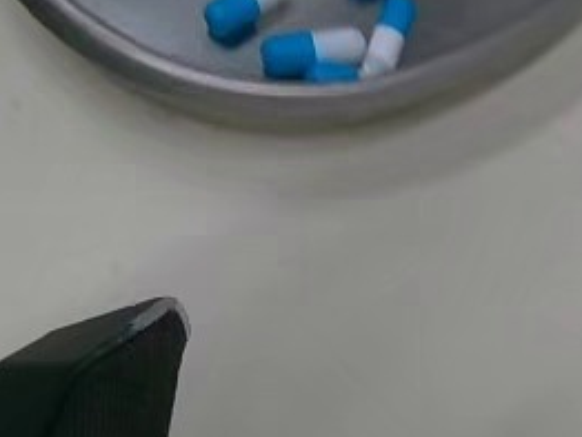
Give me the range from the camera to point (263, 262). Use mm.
Maybe 171 mm.
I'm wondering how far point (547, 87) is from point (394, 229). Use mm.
About 52 mm.
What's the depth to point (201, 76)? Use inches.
About 6.5 in.
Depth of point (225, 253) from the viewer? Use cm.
That's 17.2 cm.
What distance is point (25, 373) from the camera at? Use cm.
Around 7.5 cm.
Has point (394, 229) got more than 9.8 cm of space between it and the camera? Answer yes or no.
yes
